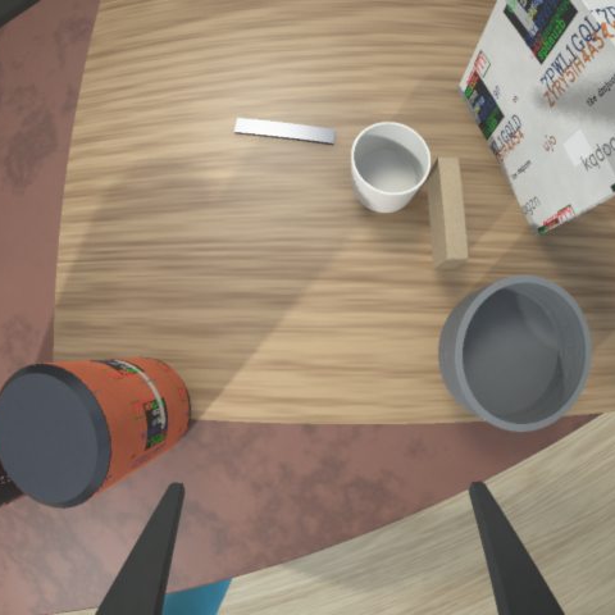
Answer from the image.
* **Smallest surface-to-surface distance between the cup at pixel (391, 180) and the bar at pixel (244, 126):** 21 mm
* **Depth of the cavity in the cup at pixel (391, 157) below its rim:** 35 mm
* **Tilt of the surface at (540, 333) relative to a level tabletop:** 0 degrees
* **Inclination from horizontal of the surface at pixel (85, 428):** 0 degrees
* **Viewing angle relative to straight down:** 5 degrees
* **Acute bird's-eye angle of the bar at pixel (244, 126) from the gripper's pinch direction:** 10 degrees
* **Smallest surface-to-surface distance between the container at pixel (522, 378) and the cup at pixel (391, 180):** 68 mm
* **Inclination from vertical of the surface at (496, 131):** 0 degrees
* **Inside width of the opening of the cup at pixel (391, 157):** 44 mm
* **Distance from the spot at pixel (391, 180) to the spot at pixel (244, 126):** 107 mm
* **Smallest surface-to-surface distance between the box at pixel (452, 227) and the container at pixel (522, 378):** 19 mm
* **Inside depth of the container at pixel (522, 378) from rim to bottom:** 36 mm
